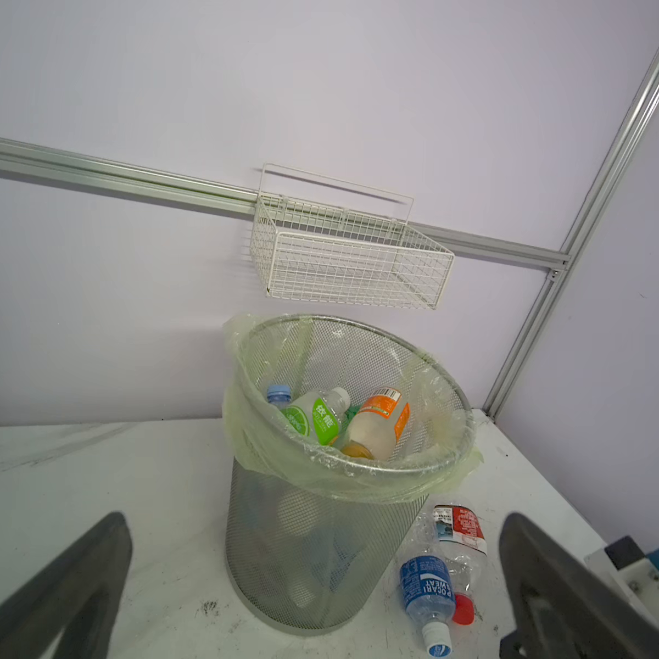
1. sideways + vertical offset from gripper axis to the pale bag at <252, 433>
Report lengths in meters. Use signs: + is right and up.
(-0.061, -0.147)
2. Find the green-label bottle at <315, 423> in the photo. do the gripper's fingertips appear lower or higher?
lower
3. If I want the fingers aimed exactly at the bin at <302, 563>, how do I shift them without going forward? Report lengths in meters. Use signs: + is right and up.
(-0.018, -0.297)
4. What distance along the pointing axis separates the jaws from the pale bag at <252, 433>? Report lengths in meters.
0.196
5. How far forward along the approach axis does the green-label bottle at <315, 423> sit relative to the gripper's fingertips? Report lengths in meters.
0.259
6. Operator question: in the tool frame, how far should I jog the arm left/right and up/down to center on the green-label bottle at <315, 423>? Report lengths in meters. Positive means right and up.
(-0.005, -0.190)
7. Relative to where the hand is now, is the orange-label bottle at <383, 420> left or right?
right
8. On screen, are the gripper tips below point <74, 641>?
no
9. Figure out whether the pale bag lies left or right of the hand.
left
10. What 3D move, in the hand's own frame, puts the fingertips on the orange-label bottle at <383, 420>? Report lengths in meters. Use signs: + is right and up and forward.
(0.073, -0.199, 0.273)
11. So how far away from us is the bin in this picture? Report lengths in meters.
0.389
